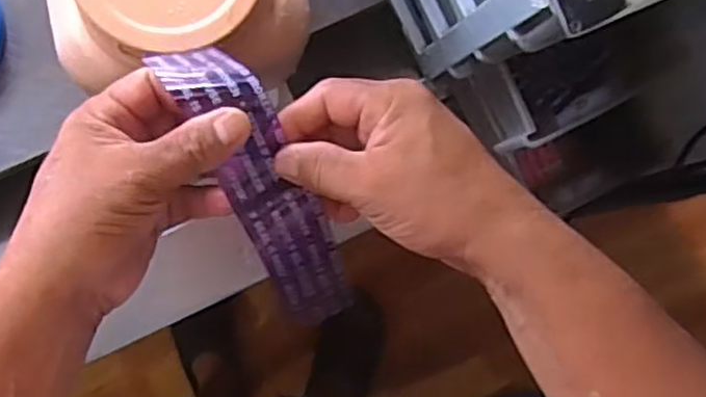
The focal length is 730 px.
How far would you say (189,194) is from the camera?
36.8cm

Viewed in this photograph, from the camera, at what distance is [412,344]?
1.26m

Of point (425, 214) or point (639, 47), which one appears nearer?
point (425, 214)

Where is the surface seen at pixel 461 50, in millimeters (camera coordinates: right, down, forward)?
(80, -112, 561)

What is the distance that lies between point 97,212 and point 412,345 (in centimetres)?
102.2

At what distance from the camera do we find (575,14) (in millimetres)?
406

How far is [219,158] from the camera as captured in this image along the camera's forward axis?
320 mm

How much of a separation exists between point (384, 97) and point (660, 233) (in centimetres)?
132.1

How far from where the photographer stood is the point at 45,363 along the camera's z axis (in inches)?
11.75

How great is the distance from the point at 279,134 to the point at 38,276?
12.8 cm

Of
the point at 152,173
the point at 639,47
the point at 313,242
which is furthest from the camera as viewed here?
the point at 639,47

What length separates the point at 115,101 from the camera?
33.1cm

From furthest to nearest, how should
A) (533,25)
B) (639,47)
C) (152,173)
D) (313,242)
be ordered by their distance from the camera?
(639,47) → (533,25) → (313,242) → (152,173)

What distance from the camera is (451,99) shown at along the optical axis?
0.68m

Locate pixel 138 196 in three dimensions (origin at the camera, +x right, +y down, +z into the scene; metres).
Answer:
(-0.092, -0.001, 0.303)

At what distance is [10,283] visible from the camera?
290 millimetres

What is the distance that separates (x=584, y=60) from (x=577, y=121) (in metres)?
0.04

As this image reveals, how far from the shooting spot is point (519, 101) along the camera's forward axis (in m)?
0.55

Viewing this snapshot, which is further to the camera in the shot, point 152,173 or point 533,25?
point 533,25

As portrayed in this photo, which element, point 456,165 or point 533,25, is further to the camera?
point 533,25

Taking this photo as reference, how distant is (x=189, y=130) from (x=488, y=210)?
0.13 meters

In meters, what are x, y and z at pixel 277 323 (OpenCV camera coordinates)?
(-0.138, 0.222, 1.269)

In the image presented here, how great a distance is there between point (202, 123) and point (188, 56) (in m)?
0.06
